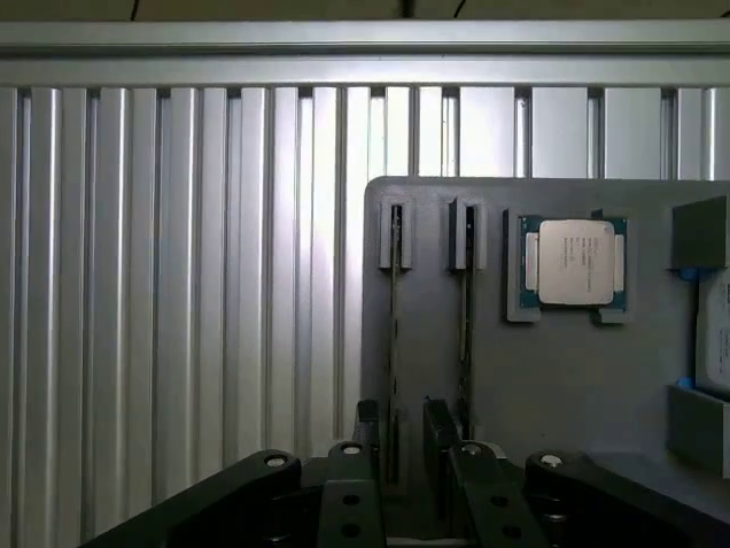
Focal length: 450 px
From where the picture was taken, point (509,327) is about 9.3 inches away.
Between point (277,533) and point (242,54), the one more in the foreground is point (277,533).
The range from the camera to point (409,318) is 9.4 inches.
